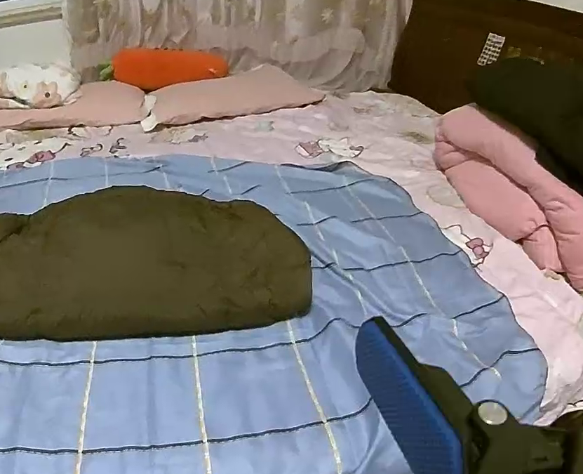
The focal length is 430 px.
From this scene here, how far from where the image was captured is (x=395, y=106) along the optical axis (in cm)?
186.4

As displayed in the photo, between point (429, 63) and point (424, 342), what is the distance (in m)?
1.632

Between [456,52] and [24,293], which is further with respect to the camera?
[456,52]

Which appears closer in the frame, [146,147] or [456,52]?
[146,147]

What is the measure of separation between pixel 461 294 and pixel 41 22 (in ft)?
6.250

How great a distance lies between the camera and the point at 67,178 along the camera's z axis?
3.460ft

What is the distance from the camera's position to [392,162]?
128.7cm

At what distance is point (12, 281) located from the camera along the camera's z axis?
594 mm

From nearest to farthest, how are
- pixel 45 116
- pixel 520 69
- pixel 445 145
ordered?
pixel 520 69 → pixel 445 145 → pixel 45 116

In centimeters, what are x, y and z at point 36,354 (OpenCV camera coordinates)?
(-37.8, 19.1, 56.4)

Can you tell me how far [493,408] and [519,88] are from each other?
1077mm

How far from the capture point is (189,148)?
1310mm

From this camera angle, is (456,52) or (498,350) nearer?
(498,350)

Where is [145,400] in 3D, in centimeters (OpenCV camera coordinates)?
(-18.6, 22.6, 53.4)

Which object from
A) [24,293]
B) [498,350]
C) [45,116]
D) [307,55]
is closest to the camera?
[24,293]

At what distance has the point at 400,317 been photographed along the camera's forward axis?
28.94 inches

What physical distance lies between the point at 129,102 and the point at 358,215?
3.456 ft

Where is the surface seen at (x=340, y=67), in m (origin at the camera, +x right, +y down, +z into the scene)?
(0.271, -0.813, 2.003)

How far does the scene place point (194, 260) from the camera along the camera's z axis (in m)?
0.690

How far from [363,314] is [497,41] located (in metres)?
1.377

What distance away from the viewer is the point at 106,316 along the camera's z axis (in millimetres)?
603

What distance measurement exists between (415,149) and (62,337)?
1215 millimetres

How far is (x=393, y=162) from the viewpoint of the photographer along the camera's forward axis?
1.287 metres
